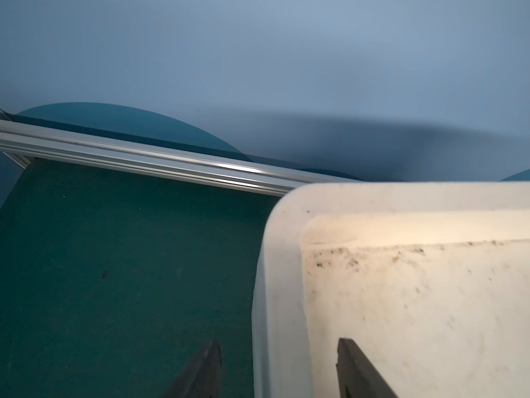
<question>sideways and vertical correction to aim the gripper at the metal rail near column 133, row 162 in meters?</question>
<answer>0.203 meters left; 0.000 meters up</answer>
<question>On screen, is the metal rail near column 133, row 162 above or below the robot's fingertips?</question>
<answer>above</answer>
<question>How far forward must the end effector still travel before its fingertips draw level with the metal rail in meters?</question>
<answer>0.250 meters</answer>
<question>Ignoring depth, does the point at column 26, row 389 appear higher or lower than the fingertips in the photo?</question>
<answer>lower</answer>
